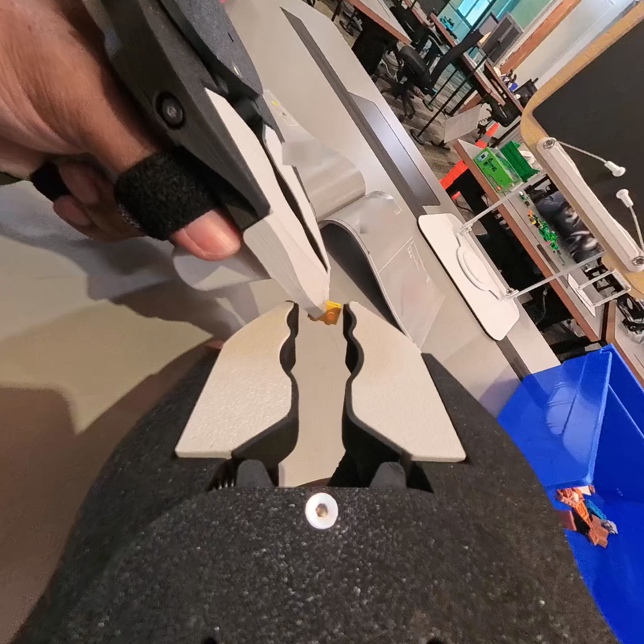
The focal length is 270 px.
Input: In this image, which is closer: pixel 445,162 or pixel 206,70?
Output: pixel 206,70
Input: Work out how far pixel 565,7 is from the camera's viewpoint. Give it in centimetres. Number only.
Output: 409.4
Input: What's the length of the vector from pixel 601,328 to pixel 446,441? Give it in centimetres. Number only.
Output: 192.9
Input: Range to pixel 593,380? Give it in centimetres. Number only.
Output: 27.2
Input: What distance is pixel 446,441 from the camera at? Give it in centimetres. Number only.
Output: 6.7
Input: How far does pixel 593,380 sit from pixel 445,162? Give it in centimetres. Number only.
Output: 432.8
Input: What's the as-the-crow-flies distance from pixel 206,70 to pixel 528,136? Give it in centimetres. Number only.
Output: 48.6
